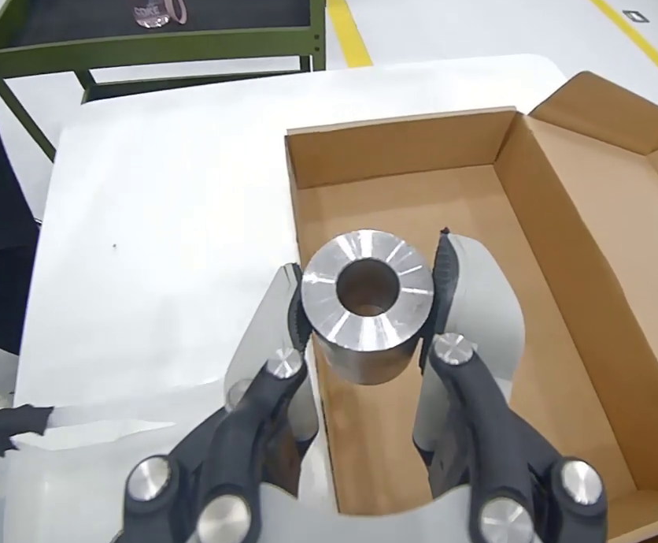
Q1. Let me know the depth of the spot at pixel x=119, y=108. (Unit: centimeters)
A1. 43.6 cm

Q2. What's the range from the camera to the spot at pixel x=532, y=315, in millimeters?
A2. 289 mm

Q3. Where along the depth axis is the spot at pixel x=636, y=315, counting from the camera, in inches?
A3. 8.5 in

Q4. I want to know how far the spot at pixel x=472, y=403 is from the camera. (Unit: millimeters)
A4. 74 mm

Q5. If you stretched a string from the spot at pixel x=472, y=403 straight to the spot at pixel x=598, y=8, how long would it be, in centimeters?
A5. 240.7 cm

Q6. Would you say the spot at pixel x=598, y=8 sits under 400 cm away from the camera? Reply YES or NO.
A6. YES

